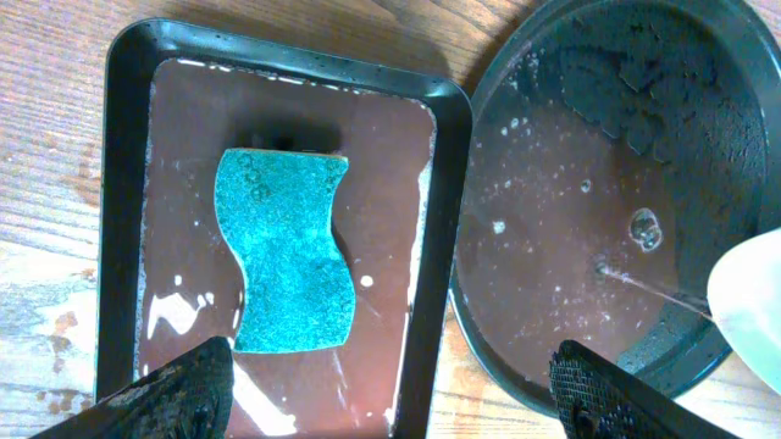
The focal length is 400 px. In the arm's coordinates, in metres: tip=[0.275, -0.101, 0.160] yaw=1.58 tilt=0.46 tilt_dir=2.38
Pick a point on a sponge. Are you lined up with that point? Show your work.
Sponge: pixel (283, 249)
Where the gripper would land: (310, 247)
Offset right in the picture ≈ -0.014 m
Offset up in the picture ≈ 0.000 m
Picture right, in the arm's axes = (cos(yaw), sin(yaw)) = (cos(1.58), sin(1.58)) = (-0.009, 1.000)
Picture up, in the arm's axes = (-sin(yaw), cos(yaw)) = (-1.000, -0.009)
Move = offset right · picture right + offset up · picture up = -0.014 · (-0.009, 1.000) + 0.000 · (-1.000, -0.009) = (0.000, -0.014) m
New position = tip + move = (0.275, -0.101) + (0.000, -0.014) = (0.275, -0.115) m
Length of the move = √(0.000² + (-0.014)²) = 0.014 m
Lined up (within 0.02 m)? 0.014 < 0.02, so yes
